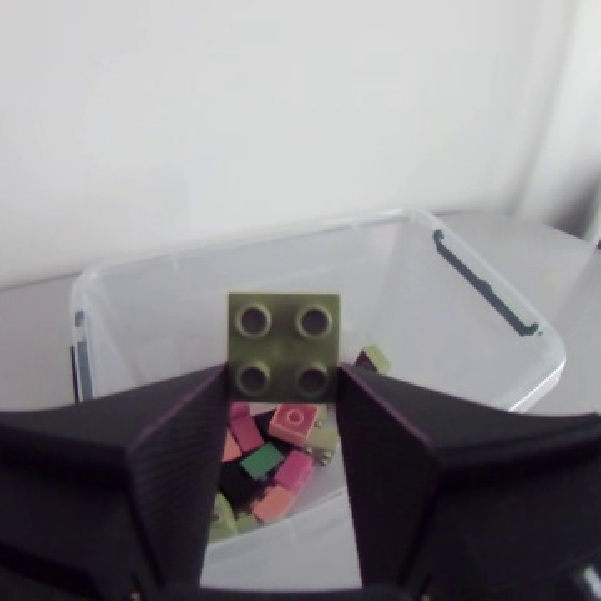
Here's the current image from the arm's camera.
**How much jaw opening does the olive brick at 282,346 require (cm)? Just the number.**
3.0

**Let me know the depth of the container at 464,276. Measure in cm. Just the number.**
28.0

